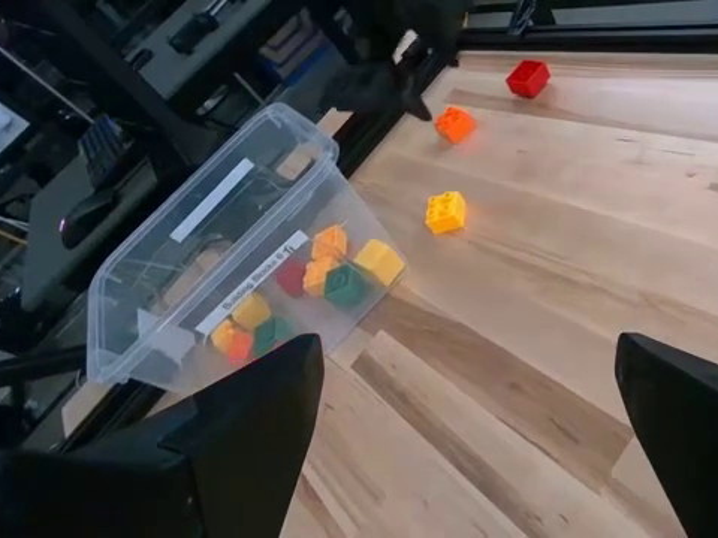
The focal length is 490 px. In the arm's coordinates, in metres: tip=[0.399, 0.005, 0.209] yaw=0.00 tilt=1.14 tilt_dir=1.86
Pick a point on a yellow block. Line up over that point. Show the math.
Yellow block: pixel (319, 266)
Spot straight below the gripper: (671, 535)
Gap right in the image ≈ -0.194 m
Gap up in the image ≈ 0.199 m
Image right, in the arm's axes = (cos(yaw), sin(yaw)) = (cos(0.00), sin(0.00)) = (1.000, 0.000)
Image up, in the arm's axes = (-sin(yaw), cos(yaw)) = (0.000, 1.000)
Move = gap right * image right + gap up * image up = -0.194 * (1.000, 0.000) + 0.199 * (0.000, 1.000) = (-0.194, 0.199) m
Target = tip + move = (0.399, 0.005) + (-0.194, 0.199) = (0.205, 0.204) m
Distance to move = sqrt((-0.194)^2 + 0.199^2) = 0.278 m
Lined up already (within 0.02 m)? 0.278 >= 0.02, so no
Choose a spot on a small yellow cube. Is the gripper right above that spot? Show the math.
Small yellow cube: pixel (379, 260)
Spot straight below the gripper: (671, 535)
Gap right in the image ≈ -0.173 m
Gap up in the image ≈ 0.232 m
Image right, in the arm's axes = (cos(yaw), sin(yaw)) = (cos(0.00), sin(0.00)) = (1.000, 0.000)
Image up, in the arm's axes = (-sin(yaw), cos(yaw)) = (0.000, 1.000)
Move = gap right * image right + gap up * image up = -0.173 * (1.000, 0.000) + 0.232 * (0.000, 1.000) = (-0.173, 0.232) m
Target = tip + move = (0.399, 0.005) + (-0.173, 0.232) = (0.226, 0.237) m
Distance to move = sqrt((-0.173)^2 + 0.232^2) = 0.289 m
Lined up (within 0.02 m)? 0.289 >= 0.02, so no
